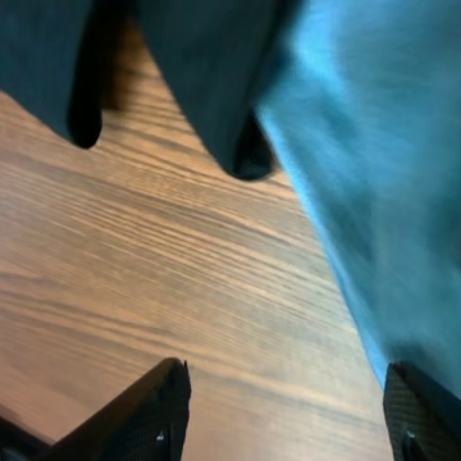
The separation between the fingertips and the black garment seen at (26, 46) measures 21.7 centimetres.
